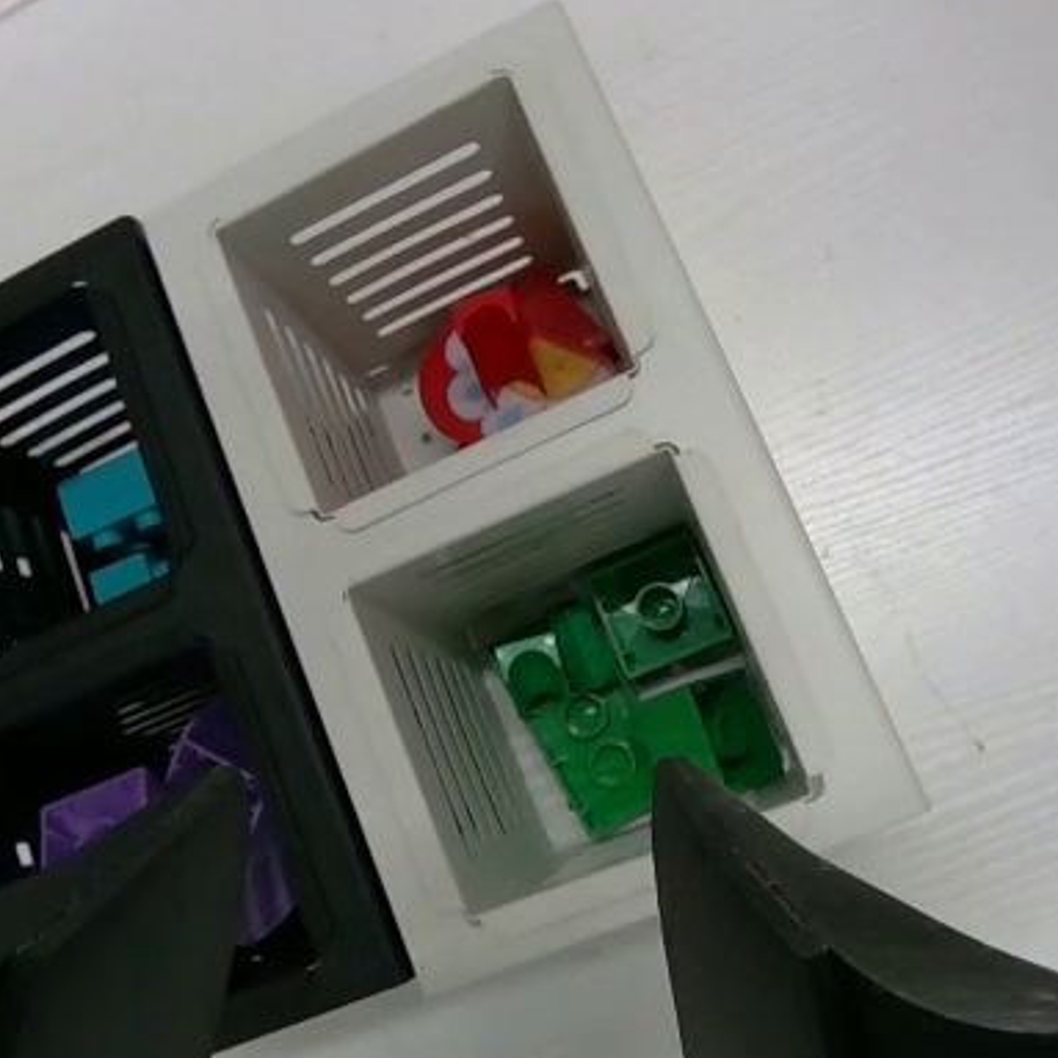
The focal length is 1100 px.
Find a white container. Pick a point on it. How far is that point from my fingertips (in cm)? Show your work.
Where the fingertips would meet: pixel (447, 784), depth ≈ 14.9 cm
White container: pixel (319, 263), depth ≈ 27.7 cm
Forward = object depth − fingertip depth = 27.7 − 14.9 = 12.8 cm
Right of the fingertips ≈ -3.7 cm
Down from the fingertips ≈ -11.6 cm
Total distance = √(forward² + right² + down²) = √(12.8² + (-3.7)² + (-11.6)²) = 17.7 cm
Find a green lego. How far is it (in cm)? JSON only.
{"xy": [656, 595], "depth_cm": 30.7}
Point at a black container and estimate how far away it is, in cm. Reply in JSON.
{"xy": [17, 691], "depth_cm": 25.2}
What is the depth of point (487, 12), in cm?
37.8
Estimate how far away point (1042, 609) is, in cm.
32.0
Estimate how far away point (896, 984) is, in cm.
7.3
